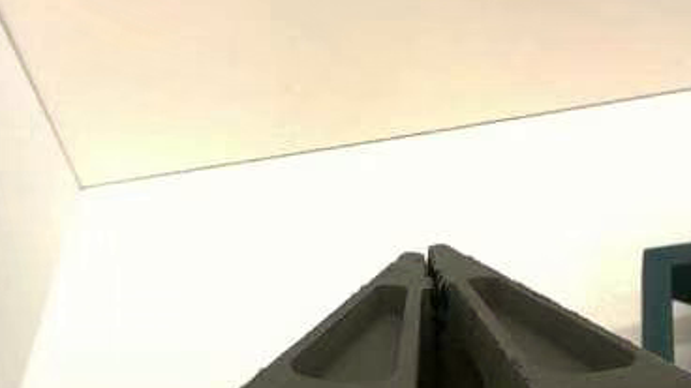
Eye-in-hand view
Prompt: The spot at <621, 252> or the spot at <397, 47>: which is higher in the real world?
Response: The spot at <397, 47>.

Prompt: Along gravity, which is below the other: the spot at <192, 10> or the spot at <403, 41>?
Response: The spot at <403, 41>.

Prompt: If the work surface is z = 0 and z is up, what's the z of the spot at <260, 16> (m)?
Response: 0.127 meters.

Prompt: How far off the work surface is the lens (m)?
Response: 0.449 meters.

